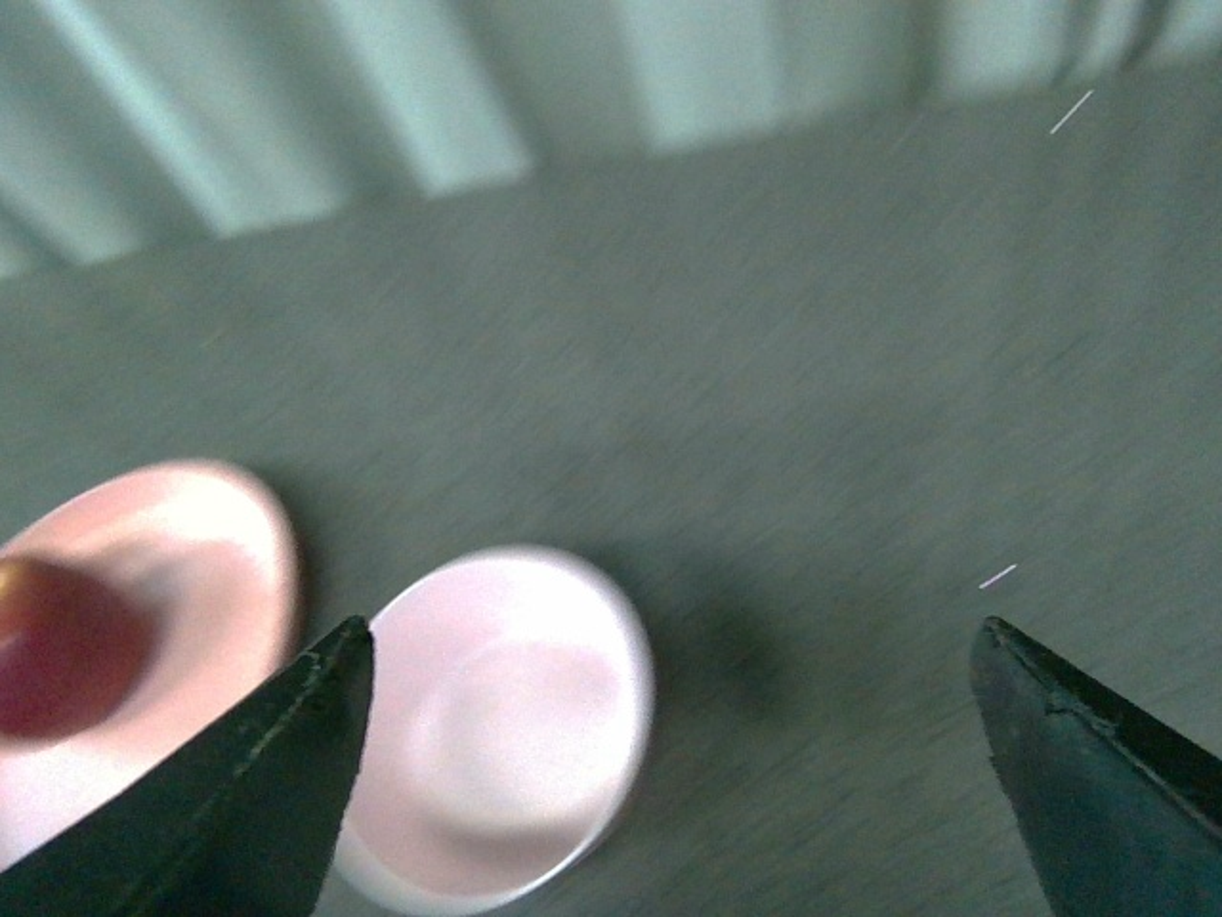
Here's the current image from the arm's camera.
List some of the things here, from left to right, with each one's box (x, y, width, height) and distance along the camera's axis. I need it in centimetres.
1. pink plate: [0, 460, 296, 409], 40.3 cm
2. red apple: [0, 556, 153, 183], 33.3 cm
3. light green curtain: [0, 0, 1222, 277], 55.0 cm
4. pink bowl: [336, 546, 317, 369], 30.5 cm

